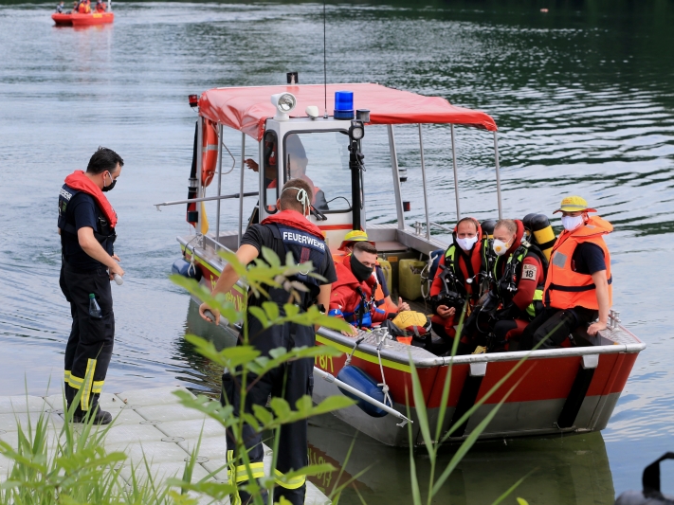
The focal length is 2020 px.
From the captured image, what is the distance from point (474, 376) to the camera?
11.8m

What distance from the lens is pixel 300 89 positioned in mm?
17878

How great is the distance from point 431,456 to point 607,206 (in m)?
24.6

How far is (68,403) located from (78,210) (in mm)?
1356

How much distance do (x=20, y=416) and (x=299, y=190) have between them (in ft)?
9.81

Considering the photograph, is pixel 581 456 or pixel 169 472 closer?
pixel 169 472

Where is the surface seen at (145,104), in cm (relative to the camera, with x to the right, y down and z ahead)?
(-464, -359, 4894)

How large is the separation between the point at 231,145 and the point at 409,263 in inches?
857

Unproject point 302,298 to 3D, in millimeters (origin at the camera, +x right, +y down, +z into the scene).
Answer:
(-167, 227, 9845)

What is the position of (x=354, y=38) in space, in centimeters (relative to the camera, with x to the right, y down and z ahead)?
(67, -839, 7893)

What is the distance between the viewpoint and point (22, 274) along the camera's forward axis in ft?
77.4

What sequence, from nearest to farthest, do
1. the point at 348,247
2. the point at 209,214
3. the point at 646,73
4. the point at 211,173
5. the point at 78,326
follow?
1. the point at 78,326
2. the point at 348,247
3. the point at 211,173
4. the point at 209,214
5. the point at 646,73

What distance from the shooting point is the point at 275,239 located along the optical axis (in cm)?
974

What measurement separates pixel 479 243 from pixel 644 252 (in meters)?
11.6

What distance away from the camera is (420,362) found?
11.5 metres

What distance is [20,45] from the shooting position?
74644mm

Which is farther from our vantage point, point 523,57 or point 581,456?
point 523,57

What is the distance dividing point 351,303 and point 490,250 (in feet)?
3.79

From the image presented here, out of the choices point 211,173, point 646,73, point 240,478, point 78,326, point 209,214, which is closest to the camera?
point 240,478

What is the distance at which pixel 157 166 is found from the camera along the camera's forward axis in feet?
118

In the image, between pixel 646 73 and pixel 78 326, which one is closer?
pixel 78 326

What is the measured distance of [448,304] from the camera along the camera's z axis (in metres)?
14.4

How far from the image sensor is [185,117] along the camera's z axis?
4559cm
